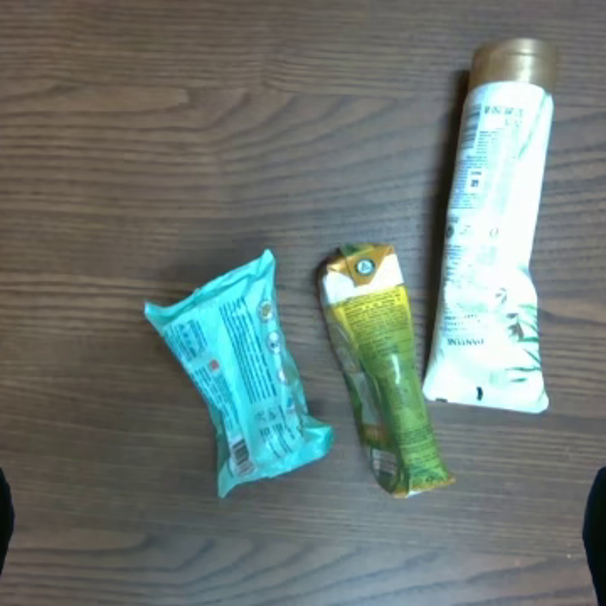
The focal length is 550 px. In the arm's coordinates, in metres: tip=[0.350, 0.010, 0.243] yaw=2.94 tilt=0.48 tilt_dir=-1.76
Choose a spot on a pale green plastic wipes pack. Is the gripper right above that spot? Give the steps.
Pale green plastic wipes pack: at (221, 329)
Where the gripper would land: (290, 372)
Gap right in the picture ~ -0.040 m
Gap up in the picture ~ 0.025 m
Picture right, in the arm's axes = (cos(yaw), sin(yaw)) = (cos(2.94), sin(2.94)) = (-0.980, 0.200)
Picture up, in the arm's axes = (-sin(yaw), cos(yaw)) = (-0.200, -0.980)
Move = gap right * picture right + gap up * picture up = -0.040 * (-0.980, 0.200) + 0.025 * (-0.200, -0.980) = (0.034, -0.033) m
Target = tip + move = (0.350, 0.010) + (0.034, -0.033) = (0.384, -0.023) m
Distance to move = sqrt(0.034**2 + (-0.033)**2) = 0.047 m
Lined up (within 0.02 m)? 0.047 >= 0.02, so no
